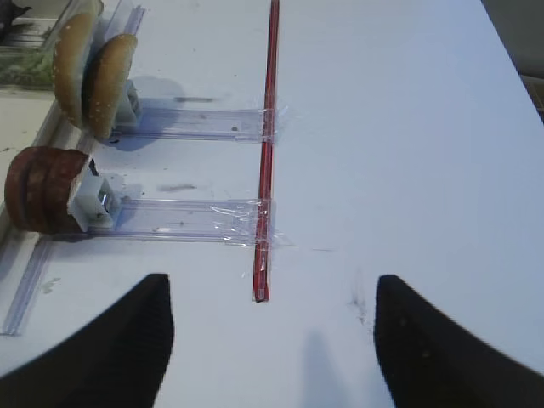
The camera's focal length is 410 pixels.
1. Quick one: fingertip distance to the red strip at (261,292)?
Around 18.7 centimeters to the red strip at (261,292).
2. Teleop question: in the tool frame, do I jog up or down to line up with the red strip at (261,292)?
The gripper should go down.
